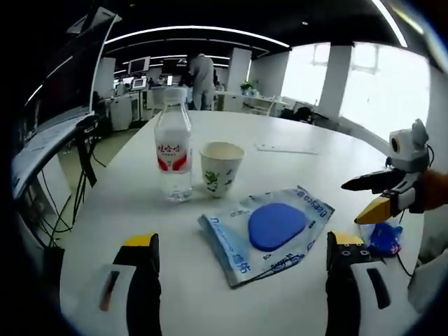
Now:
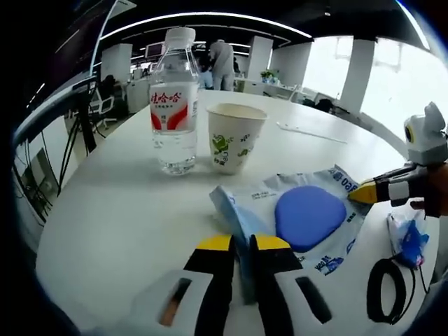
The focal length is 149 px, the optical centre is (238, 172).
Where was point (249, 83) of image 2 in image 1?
[229, 97]
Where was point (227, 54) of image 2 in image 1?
[207, 69]
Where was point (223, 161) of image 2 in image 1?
[214, 189]
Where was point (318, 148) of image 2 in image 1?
[291, 165]
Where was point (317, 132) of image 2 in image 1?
[292, 148]
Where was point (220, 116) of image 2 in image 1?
[211, 159]
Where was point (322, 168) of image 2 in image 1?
[293, 184]
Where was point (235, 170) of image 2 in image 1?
[223, 194]
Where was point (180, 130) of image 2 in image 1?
[182, 170]
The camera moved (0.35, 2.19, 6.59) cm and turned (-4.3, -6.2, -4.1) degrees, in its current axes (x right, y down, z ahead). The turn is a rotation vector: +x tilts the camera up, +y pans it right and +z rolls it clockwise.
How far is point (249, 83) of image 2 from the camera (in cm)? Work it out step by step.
Same point in image 1: (229, 97)
Lens distortion: too large to triangulate
Depth by eye ≈ 260.8 cm
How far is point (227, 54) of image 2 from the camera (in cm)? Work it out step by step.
Same point in image 1: (207, 69)
Lens distortion: too large to triangulate
Depth by eye ≈ 186.8 cm
